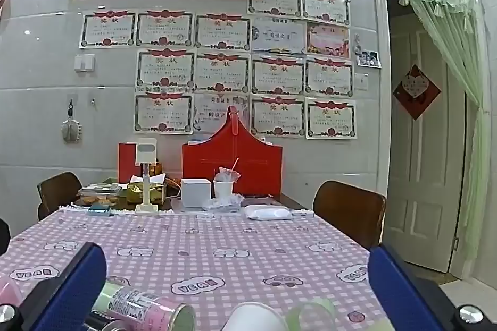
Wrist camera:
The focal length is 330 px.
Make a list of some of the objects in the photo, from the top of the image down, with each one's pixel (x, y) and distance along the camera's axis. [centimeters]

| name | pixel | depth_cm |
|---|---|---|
| red basket | [259, 164] | 134.1 |
| brown chair | [62, 189] | 111.1 |
| white paper cup | [222, 189] | 113.6 |
| brown chair | [357, 212] | 99.8 |
| white tissue pack | [256, 212] | 97.0 |

